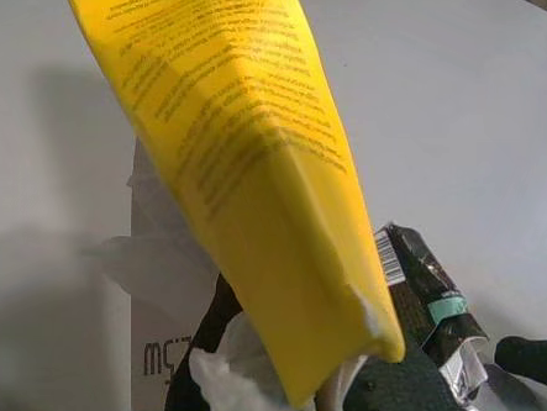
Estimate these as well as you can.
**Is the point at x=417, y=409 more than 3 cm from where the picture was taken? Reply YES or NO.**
YES

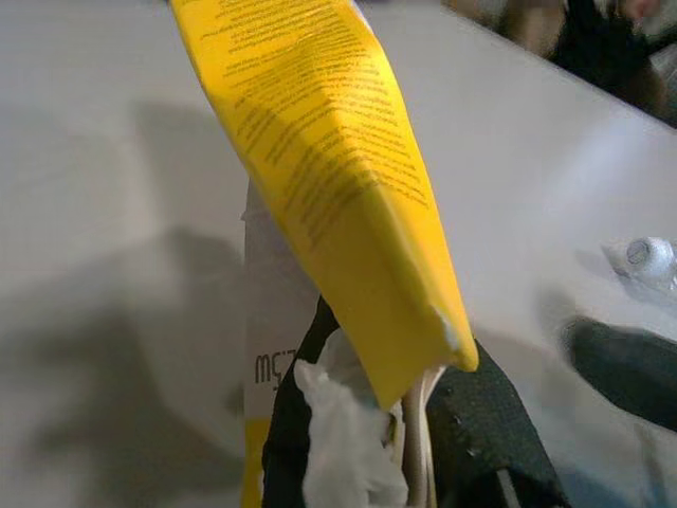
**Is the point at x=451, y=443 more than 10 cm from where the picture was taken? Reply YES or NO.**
NO

